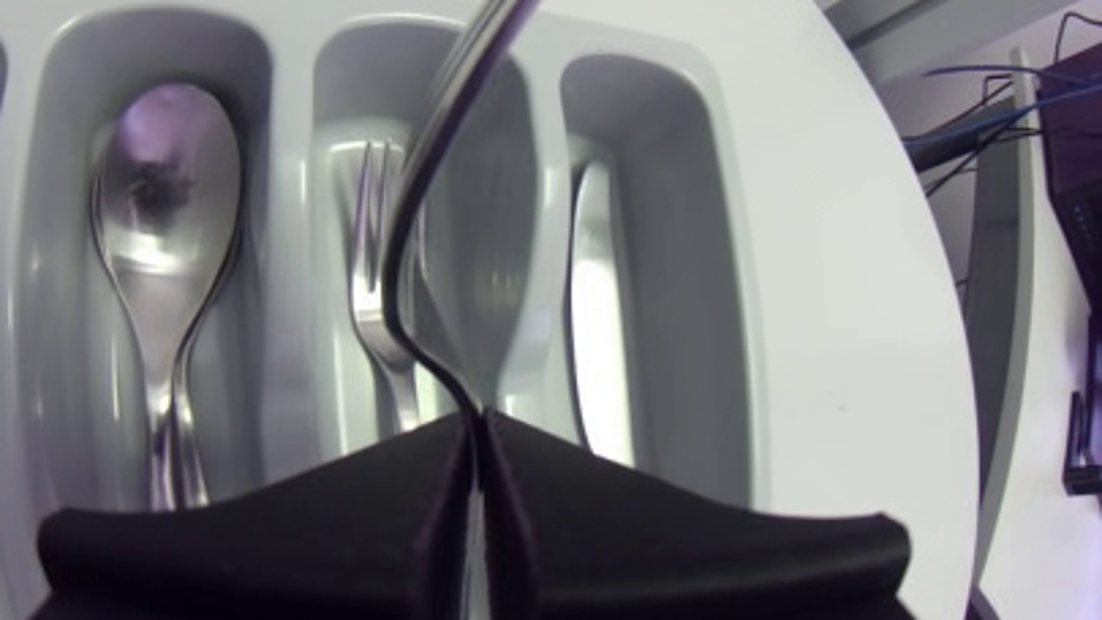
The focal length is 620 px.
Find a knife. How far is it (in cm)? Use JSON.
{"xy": [597, 297], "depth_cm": 21.1}
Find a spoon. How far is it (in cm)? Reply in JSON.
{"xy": [167, 183], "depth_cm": 14.6}
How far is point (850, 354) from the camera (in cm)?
27.4
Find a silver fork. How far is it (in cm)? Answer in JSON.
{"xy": [379, 172], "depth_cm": 18.9}
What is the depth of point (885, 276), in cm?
30.2
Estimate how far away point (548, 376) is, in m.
0.20
